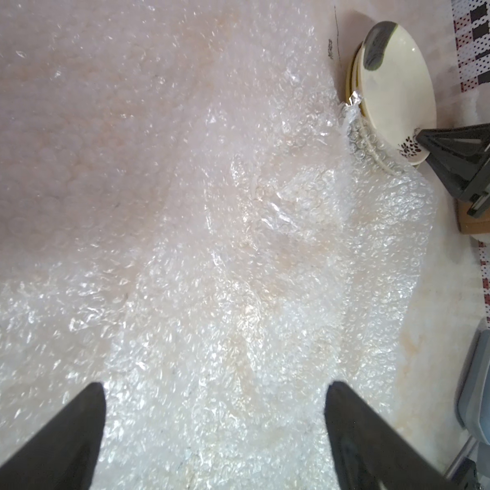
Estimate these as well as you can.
finger-to-bubble wrap at (111, 203) gap	12.7 centimetres
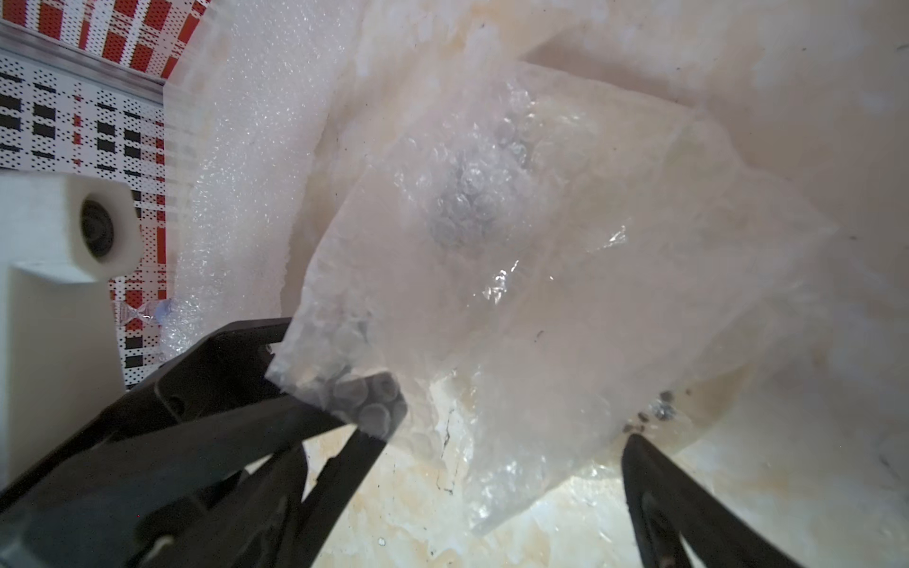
finger-to-bubble wrap at (251, 85) gap	44.6 centimetres
